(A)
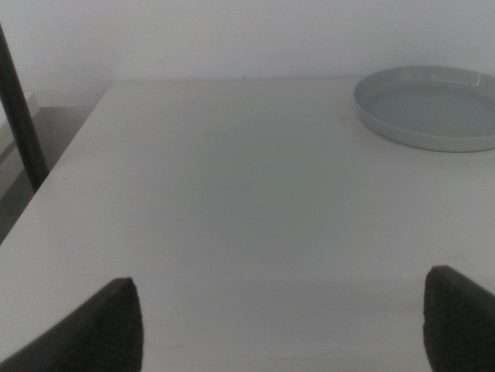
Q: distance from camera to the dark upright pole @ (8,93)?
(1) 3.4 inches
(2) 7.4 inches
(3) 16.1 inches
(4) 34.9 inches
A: (3) 16.1 inches
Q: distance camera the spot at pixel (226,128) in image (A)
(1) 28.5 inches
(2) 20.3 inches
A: (2) 20.3 inches
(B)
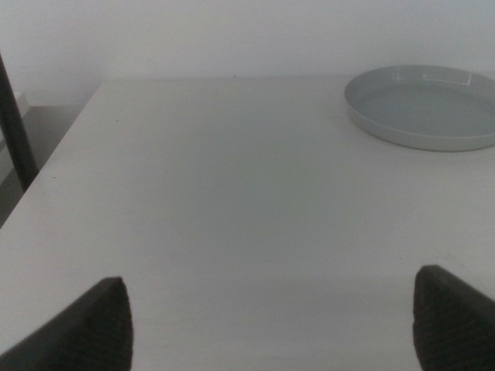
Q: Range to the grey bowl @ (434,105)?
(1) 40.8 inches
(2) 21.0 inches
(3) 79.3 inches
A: (2) 21.0 inches
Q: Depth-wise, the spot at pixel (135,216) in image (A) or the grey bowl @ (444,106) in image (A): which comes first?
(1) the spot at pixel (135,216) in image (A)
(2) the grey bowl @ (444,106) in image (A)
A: (1) the spot at pixel (135,216) in image (A)
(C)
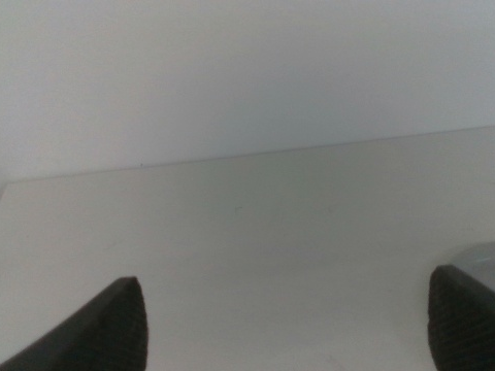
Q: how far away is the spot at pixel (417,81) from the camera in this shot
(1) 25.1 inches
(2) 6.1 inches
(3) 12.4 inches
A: (1) 25.1 inches
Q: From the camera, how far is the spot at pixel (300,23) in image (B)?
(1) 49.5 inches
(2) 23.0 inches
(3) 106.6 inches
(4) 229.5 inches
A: (2) 23.0 inches
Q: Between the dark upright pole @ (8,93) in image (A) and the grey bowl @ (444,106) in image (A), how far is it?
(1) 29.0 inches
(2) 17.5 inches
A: (2) 17.5 inches
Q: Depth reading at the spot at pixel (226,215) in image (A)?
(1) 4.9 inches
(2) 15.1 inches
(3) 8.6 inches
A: (2) 15.1 inches
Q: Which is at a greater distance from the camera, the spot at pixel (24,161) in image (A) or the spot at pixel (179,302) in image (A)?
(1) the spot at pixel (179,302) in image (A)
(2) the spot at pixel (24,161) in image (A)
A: (2) the spot at pixel (24,161) in image (A)
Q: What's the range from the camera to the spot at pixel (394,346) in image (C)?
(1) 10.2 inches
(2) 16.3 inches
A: (2) 16.3 inches
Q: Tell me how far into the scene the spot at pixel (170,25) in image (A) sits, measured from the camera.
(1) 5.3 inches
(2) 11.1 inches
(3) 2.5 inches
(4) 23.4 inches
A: (4) 23.4 inches
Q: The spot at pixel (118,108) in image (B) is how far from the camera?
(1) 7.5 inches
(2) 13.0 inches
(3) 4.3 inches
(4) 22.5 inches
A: (4) 22.5 inches
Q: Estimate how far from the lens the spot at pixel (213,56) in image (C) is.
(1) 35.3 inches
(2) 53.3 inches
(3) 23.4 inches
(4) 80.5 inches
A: (3) 23.4 inches
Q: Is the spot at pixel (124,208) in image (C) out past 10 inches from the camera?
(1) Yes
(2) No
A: (1) Yes
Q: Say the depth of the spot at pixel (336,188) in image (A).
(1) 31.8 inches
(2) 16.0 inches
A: (2) 16.0 inches
